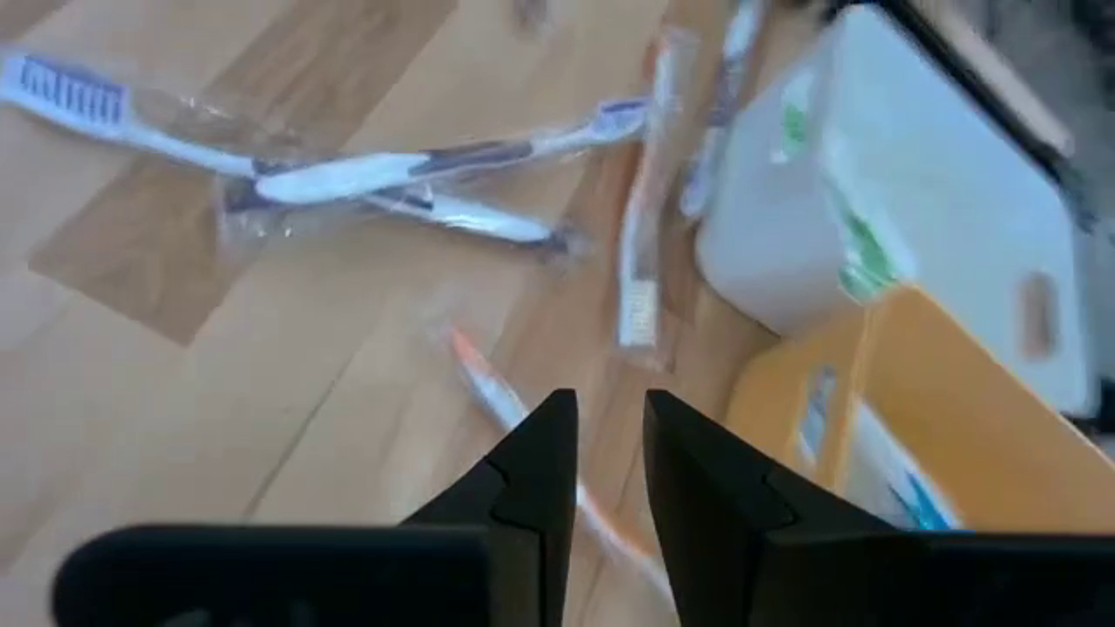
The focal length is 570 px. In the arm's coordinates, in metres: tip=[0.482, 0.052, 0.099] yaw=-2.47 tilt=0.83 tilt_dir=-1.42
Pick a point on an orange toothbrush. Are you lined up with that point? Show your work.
Orange toothbrush: pixel (495, 392)
Spot straight below the gripper: (440, 455)
Offset right in the image ~ 0.017 m
Offset up in the image ~ 0.023 m
Image right, in the arm's axes = (cos(yaw), sin(yaw)) = (cos(-2.47), sin(-2.47)) = (-0.783, -0.622)
Image up, in the arm's axes = (-sin(yaw), cos(yaw)) = (0.622, -0.783)
Move = offset right * image right + offset up * image up = 0.017 * (-0.783, -0.622) + 0.023 * (0.622, -0.783) = (0.001, -0.029) m
Goal = tip + move = (0.482, 0.052) + (0.001, -0.029) = (0.483, 0.023) m
Length of the move = sqrt(0.001**2 + (-0.029)**2) = 0.029 m
Lined up (within 0.02 m)? 0.029 >= 0.02, so no
